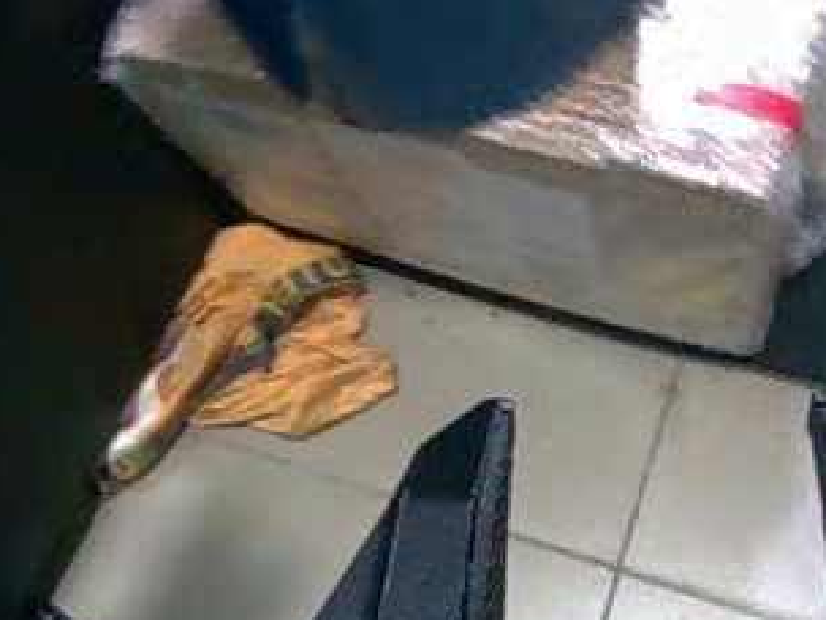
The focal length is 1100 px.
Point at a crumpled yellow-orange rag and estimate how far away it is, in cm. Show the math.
Pixel: (256, 346)
Edges: (208, 248), (254, 427)
Apparent span = √((254 − 208)² + (427 − 248)²) = 185 px
True span ≈ 13.6 cm
Depth = focal length × true span / apparent span = 1100 × 13.6 / 185 = 80.9 cm
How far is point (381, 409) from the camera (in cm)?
79.1
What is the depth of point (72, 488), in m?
0.739
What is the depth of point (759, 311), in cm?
67.2
